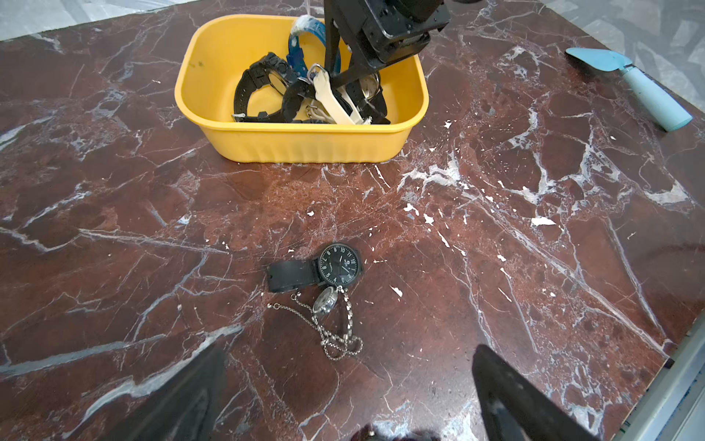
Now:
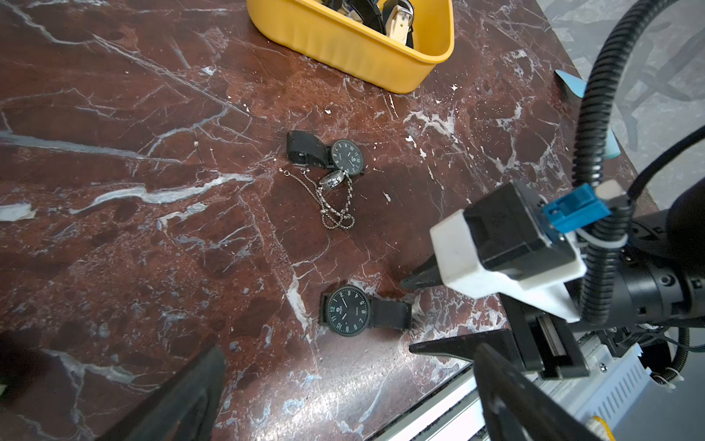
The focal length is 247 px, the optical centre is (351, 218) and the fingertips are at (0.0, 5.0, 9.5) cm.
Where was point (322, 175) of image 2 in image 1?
[316, 293]
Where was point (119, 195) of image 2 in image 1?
[109, 399]
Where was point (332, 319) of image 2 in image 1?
out of view
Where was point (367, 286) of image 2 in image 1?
[397, 425]
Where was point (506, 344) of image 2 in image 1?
out of view
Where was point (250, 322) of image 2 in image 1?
out of view
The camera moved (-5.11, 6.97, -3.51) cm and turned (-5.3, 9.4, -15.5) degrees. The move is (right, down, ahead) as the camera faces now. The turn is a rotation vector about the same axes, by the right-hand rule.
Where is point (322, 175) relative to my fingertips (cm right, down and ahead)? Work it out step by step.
In image 1: (316, 293)
Lens distortion: small, but non-square pixels can throw off triangulation
Depth ≈ 25.7 cm
Right of the camera ≈ -2.9 cm
Down from the camera ≈ -4.3 cm
Offset = (right, down, depth) − fingertips = (-2.9, -4.3, 25.7) − (0.0, 5.0, 9.5) = (-2.9, -9.3, 16.2) cm
Is that point where the fingertips would close? no
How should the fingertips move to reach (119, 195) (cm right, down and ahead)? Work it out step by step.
In image 1: (109, 399)
Lens distortion: small
With the camera's turn undone = (109, 399) rotated by (5.3, -9.4, 15.5) degrees = (-15, 315)
Parallax in x = -15 − 119 = -134 px
Pixels from centre = -15 − 351 = -366 px
Depth = (focal length × move right − pixels from centre × move ahead) / parallax = (247 × (-5.11) − (-366) × (-3.51)) / (-134) = (-1262.17 − 1284.66) / (-134) = -2546.83 / (-134) = 19.0 cm
Right of the camera = (x − centre x) × depth / focal length = (119 − 351) × 19.0 / 247 = -17.8 cm
Down from the camera = (y − centre y) × depth / focal length = (195 − 218) × 19.0 / 247 = -1.8 cm
Offset = (right, down, depth) − fingertips = (-17.8, -1.8, 19.0) − (0.0, 5.0, 9.5) = (-17.8, -6.8, 9.5) cm
Is that point where the fingertips would close? no
